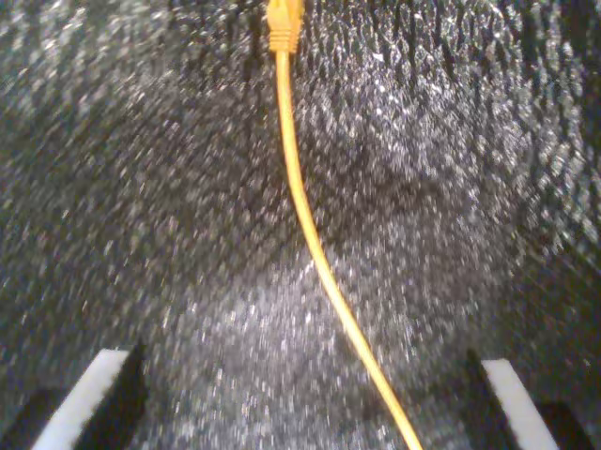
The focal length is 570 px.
- Can you tell how far the plug at pixel (283,23) is from the camera? (Unit: centimeters) Number only.
= 26.2
- The surface at (477,46) to the plug at pixel (283,23), how far? (Unit: centimeters) Number only.
= 9.6
- Given 20 centimeters, is the surface at (477,46) nearer the camera than that? Answer yes or no.
= No.
- Looking at this photo, what's the depth of the surface at (47,90)? (Unit: centimeters) Number only.
= 27.0
- From the surface at (300,48), how far is the surface at (435,275)? (Unit: centimeters) Number only.
= 13.5
- Guess how far the surface at (435,275) is from the lens. (Unit: centimeters) Number only.
= 30.2
- Camera distance of the surface at (397,198)? (Unit: centimeters) Number only.
= 29.4
- Less than 40 centimeters between the lens and the surface at (312,43)? Answer yes or no.
= Yes.
